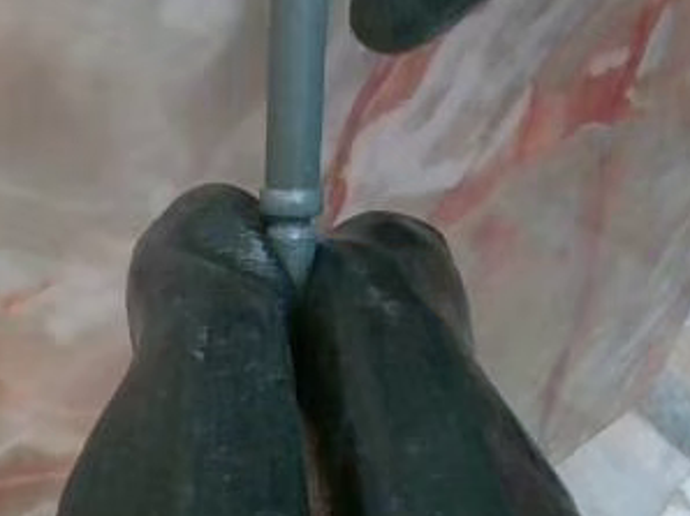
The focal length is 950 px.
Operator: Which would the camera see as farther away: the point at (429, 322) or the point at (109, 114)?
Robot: the point at (109, 114)
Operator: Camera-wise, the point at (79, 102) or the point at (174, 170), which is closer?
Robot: the point at (79, 102)
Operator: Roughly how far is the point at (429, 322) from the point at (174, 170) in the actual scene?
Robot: 204 millimetres
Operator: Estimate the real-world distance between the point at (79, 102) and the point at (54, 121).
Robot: 8 millimetres
